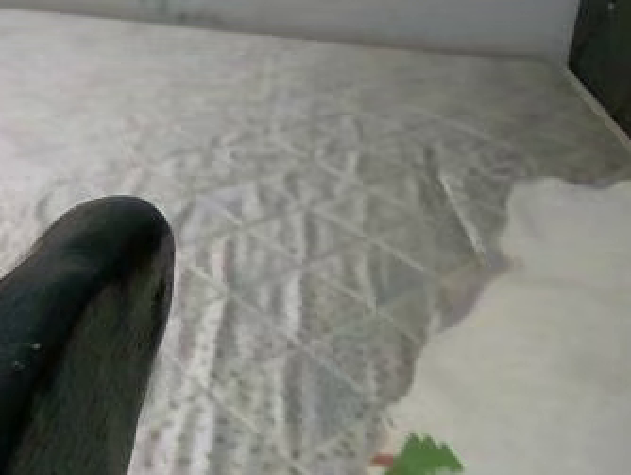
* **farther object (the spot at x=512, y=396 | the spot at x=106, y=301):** the spot at x=512, y=396
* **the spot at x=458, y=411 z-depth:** 45 cm
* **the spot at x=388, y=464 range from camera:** 44 cm
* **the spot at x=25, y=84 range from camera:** 115 cm
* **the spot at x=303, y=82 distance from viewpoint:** 126 cm
